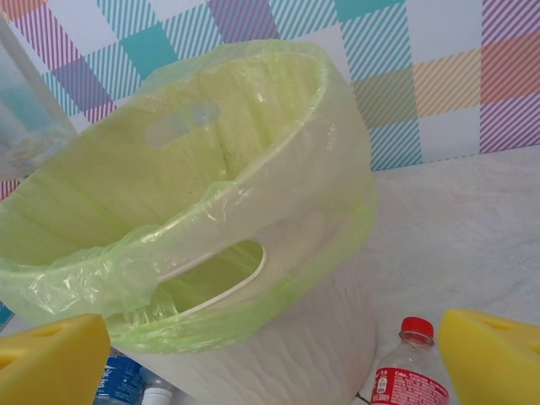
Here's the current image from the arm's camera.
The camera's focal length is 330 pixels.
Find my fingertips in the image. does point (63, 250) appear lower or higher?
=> Higher.
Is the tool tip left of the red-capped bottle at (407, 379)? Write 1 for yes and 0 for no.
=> 1
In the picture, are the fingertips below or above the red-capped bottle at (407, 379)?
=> Above.
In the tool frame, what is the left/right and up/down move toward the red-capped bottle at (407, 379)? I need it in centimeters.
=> Right 11.8 centimeters; down 18.4 centimeters.
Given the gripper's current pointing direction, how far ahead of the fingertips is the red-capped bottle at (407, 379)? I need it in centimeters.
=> Approximately 11.7 centimeters.
